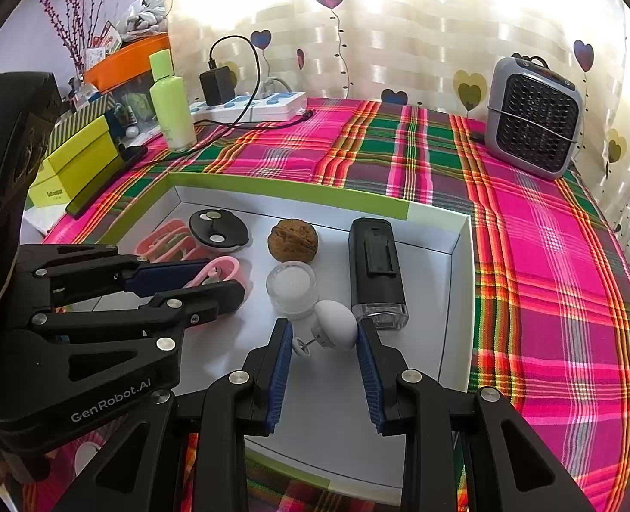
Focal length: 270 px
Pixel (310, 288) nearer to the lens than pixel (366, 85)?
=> yep
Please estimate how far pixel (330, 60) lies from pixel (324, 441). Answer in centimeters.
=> From pixel (330, 60) to pixel (324, 441) it is 50.9 cm.
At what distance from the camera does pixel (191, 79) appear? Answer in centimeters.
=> The camera sees pixel (191, 79) at a depth of 45.5 cm.
